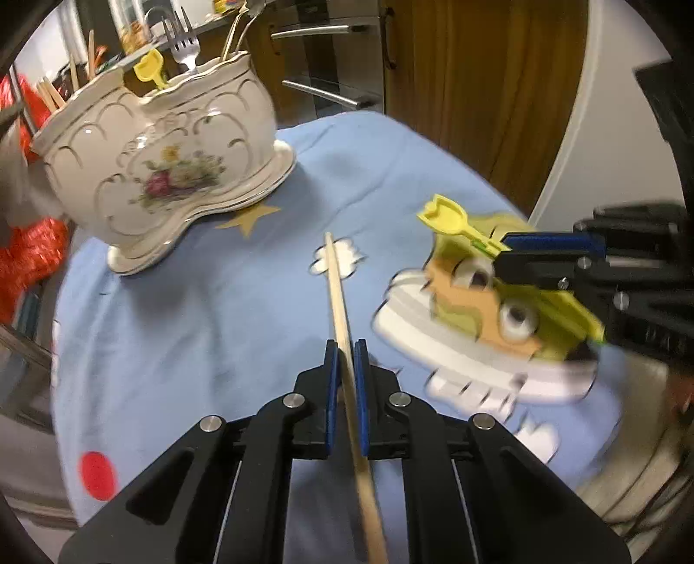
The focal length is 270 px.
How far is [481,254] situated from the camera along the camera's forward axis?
0.517ft

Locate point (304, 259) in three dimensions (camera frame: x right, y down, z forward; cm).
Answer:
(-2.5, -1.6, 17.0)

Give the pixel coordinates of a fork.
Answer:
(184, 46)

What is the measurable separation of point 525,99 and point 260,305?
16.80 inches

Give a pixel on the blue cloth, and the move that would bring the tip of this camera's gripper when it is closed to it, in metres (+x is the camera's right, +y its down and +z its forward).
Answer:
[195,347], offset (-0.089, 0.003, 0.011)

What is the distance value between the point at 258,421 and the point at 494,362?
118mm

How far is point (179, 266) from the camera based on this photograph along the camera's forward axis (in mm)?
176

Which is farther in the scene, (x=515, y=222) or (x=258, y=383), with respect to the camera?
(x=515, y=222)

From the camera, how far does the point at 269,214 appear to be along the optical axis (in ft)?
0.645

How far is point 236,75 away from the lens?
12.0 cm

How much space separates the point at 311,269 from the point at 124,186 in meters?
0.139

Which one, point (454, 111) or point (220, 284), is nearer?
point (220, 284)

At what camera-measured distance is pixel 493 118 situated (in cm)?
31.8

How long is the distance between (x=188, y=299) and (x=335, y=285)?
102mm

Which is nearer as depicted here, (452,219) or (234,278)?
(452,219)

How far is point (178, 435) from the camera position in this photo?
11.2 cm

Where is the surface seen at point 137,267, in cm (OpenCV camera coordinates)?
(-16.4, -1.3, 16.5)

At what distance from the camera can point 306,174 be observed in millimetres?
218

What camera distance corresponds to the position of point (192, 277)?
6.69 inches
